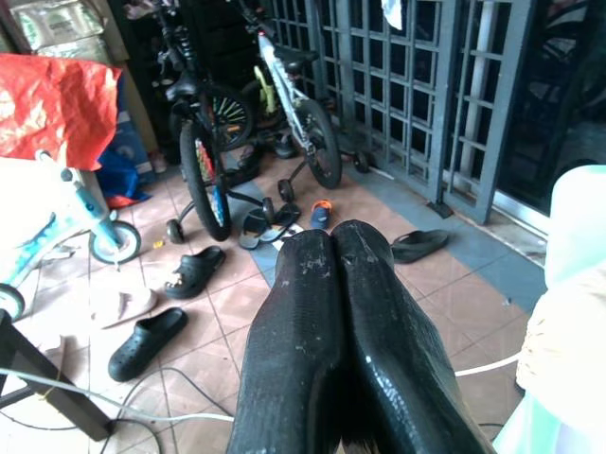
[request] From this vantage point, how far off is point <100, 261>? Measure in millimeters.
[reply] 1355 mm
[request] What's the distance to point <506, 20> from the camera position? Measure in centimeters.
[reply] 99.6 cm
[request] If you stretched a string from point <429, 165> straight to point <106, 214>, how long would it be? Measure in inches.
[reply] 44.4 in
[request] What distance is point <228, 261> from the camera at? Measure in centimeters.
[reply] 132.4 cm
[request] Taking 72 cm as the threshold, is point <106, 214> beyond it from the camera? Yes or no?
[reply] yes
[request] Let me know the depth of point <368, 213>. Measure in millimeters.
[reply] 1422 mm
